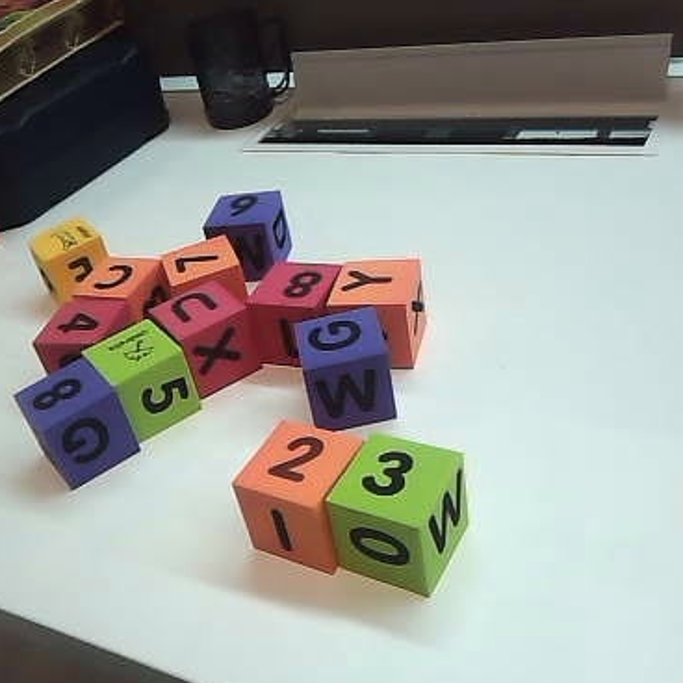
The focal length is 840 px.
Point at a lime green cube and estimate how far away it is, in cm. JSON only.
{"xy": [398, 513], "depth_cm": 38.4}
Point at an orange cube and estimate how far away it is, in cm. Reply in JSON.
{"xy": [296, 492], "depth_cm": 40.7}
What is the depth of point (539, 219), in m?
0.64
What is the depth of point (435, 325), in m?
0.57
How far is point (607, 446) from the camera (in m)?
0.46
